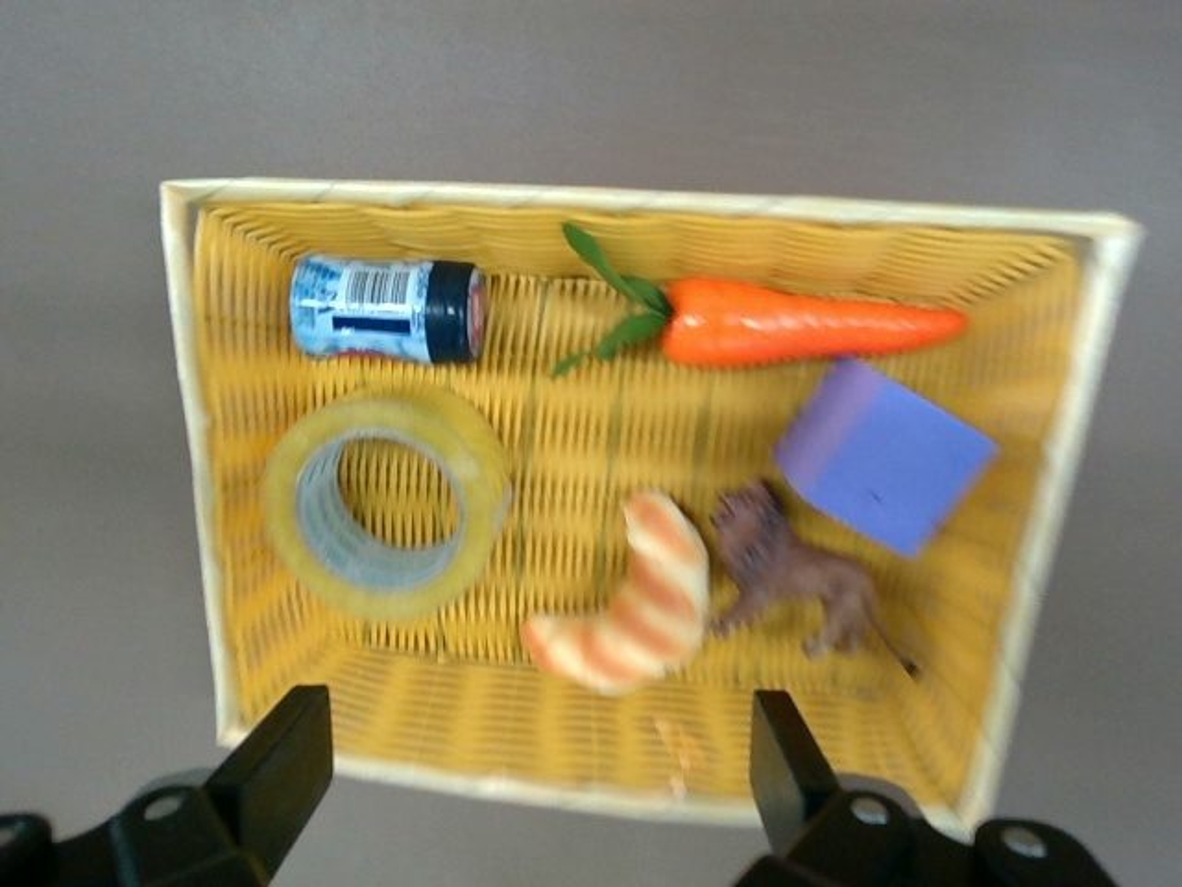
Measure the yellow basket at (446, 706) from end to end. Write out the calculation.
Actual size ≈ 38.4 cm
Edges: (194, 486), (1058, 522)
Size in the image = √((1058 - 194)² + (522 - 486)²) = 865 px
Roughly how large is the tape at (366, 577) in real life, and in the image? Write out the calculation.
Actual size ≈ 11.8 cm
Edges: (265, 527), (510, 487)
Size in the image = √((510 - 265)² + (527 - 487)²) = 248 px
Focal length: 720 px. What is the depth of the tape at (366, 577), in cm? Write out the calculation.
Depth = focal length × actual size / size in the image = 720 × 11.8 / 248 = 34.3 cm
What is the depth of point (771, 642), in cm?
39.1
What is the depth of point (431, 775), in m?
0.363
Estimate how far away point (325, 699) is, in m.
0.149
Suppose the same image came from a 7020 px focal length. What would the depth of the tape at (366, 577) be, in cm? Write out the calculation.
Depth = focal length × actual size / size in the image = 7020 × 11.8 / 248 = 334.0 cm
